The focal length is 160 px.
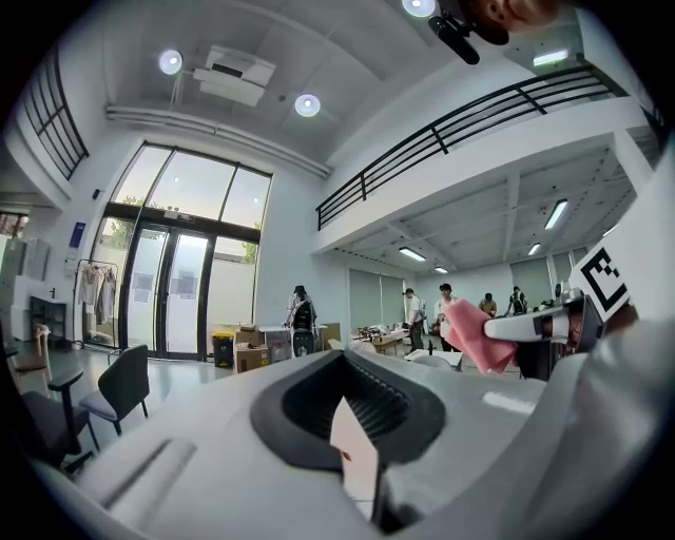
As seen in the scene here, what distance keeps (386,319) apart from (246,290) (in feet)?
13.313

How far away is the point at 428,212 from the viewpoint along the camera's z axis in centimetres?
230.6

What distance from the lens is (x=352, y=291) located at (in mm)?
4198

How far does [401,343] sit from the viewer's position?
4.644m

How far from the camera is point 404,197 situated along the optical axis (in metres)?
1.890

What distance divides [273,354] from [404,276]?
5285 millimetres

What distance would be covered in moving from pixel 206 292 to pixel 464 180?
4075 mm

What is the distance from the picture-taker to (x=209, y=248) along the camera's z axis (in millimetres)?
2475

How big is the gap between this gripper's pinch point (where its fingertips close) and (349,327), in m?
3.986

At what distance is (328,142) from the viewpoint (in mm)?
3545

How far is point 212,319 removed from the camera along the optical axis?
233.0 cm

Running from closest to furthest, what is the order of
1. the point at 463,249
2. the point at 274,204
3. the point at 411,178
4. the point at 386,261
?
the point at 411,178 < the point at 274,204 < the point at 463,249 < the point at 386,261

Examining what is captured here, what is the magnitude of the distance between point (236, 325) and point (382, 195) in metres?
3.296

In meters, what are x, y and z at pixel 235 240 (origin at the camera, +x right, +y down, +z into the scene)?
(-2.050, -0.625, 2.820)

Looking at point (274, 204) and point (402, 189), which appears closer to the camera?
point (402, 189)

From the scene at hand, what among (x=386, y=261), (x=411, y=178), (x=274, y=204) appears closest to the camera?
(x=411, y=178)

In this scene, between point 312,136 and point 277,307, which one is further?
point 312,136

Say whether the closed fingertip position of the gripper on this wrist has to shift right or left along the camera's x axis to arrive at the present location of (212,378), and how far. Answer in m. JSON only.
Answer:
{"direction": "left", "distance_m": 1.759}

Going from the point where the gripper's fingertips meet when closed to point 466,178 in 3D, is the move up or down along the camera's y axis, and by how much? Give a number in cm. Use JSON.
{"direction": "up", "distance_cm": 106.5}

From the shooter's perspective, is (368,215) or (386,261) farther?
(386,261)

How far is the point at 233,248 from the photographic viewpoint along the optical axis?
277.3cm

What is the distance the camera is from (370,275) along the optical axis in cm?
474.6

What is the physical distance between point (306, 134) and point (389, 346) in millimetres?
5897

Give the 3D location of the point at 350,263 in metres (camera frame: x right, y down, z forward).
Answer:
(0.306, -0.248, 4.241)

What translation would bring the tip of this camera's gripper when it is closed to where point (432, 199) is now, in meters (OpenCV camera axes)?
(1.144, -0.948, 1.595)

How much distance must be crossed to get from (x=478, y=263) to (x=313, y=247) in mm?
5347

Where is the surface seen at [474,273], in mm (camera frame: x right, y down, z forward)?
(4611, 42, 4525)
